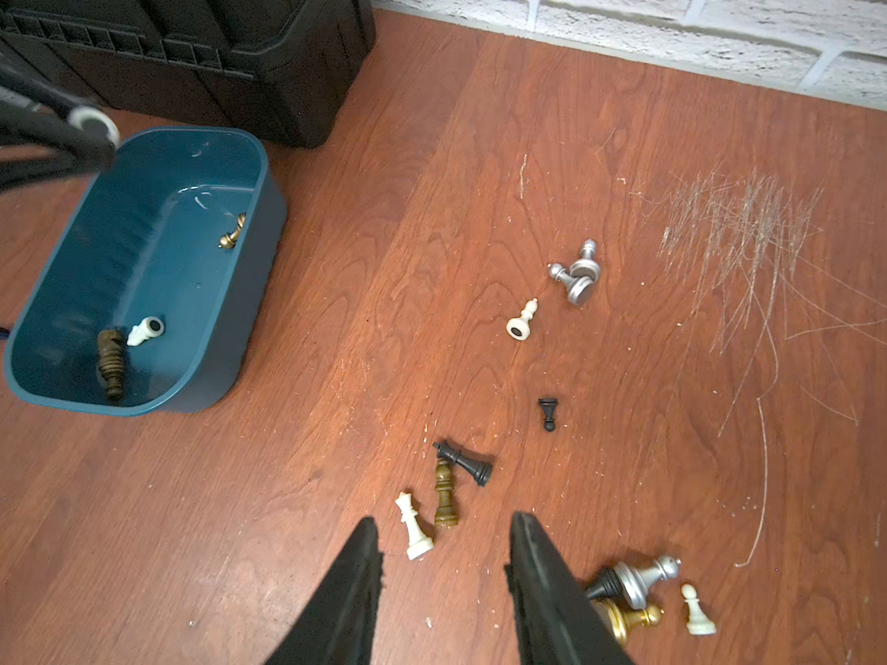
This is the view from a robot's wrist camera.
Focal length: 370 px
Seen from the wrist camera, is moving the box seen at (x=138, y=258) toward the brown bishop a move to the right or to the left?
Answer:
right
Is the black pawn seen at (x=549, y=412) situated within 100mm of the tips of the gripper's fingers, straight-line? Reply YES or NO.
Answer:
NO
With respect to the white queen, is the black pawn seen at (x=549, y=412) on the right or the left as seen in the photo?
Answer:
right
